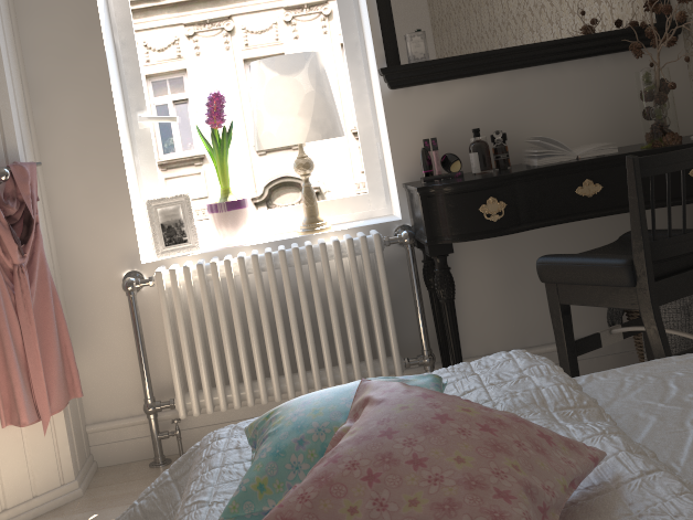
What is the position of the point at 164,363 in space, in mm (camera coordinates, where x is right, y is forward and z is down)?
(-653, 3532, 370)

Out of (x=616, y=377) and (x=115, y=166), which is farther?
(x=115, y=166)

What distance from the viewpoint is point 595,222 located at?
359cm

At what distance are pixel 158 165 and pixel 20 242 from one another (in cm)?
79

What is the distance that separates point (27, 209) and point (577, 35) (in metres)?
2.02

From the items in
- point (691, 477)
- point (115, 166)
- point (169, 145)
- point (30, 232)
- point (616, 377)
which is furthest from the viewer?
point (169, 145)

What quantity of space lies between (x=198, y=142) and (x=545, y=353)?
1.51 metres

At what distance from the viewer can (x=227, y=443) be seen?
1841 millimetres

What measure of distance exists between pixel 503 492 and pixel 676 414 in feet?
2.13

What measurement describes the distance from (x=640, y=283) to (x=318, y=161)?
1509 millimetres

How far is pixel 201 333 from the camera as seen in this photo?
3.41 meters

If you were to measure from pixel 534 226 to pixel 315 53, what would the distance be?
1.00 metres

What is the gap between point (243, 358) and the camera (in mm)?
3385

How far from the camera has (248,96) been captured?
3692mm

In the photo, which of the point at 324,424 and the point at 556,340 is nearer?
the point at 324,424

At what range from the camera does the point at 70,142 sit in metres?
3.41

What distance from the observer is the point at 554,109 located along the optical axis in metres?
3.53

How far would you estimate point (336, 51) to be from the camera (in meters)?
3.70

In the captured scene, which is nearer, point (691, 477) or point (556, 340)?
point (691, 477)

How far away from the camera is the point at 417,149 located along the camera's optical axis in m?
3.51

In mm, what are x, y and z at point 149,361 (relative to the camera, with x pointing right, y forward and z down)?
(-708, 3527, 362)

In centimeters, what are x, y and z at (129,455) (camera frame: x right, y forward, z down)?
(-78, 355, 69)

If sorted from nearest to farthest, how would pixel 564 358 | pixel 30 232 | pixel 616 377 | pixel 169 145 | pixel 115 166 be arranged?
pixel 616 377
pixel 564 358
pixel 30 232
pixel 115 166
pixel 169 145
